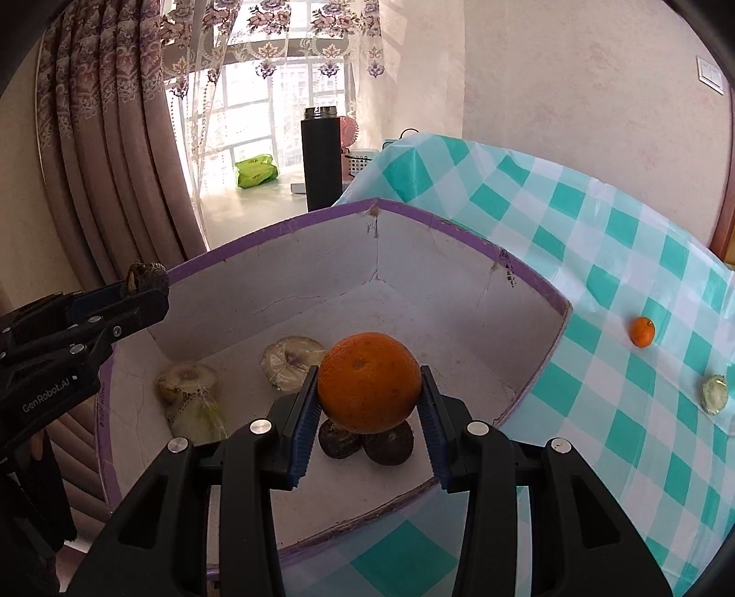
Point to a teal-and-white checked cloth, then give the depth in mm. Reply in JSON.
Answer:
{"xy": [597, 256], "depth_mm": 343}

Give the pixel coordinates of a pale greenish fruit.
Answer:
(714, 393)

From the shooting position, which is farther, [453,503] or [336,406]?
[453,503]

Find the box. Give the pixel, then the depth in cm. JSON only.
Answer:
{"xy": [528, 271], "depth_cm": 20.3}

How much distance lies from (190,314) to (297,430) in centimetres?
24.6

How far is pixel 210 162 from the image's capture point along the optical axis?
82.4cm

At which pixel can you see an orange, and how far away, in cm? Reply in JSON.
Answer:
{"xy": [370, 381], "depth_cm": 9.7}

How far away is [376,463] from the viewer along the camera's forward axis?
0.671 feet

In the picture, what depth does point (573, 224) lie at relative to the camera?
1.217ft

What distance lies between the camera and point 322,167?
42.3cm

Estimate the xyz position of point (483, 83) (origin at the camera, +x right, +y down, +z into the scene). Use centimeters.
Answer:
(34.5, -66.9, 60.7)

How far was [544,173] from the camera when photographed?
0.406 metres

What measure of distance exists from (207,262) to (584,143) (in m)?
0.958

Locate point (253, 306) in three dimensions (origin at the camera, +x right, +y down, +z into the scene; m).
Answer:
(-0.132, 0.001, 0.304)

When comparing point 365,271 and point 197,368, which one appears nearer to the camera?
point 197,368

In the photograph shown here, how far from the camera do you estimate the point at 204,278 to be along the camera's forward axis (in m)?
0.250

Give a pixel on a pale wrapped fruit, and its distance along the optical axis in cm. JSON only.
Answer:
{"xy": [291, 356], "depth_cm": 25.6}

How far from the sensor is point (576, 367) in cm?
26.0

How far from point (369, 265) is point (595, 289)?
0.356 meters

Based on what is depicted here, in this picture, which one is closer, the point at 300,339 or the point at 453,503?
the point at 453,503

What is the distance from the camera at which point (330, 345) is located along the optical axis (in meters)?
0.305

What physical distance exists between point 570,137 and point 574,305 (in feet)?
2.112
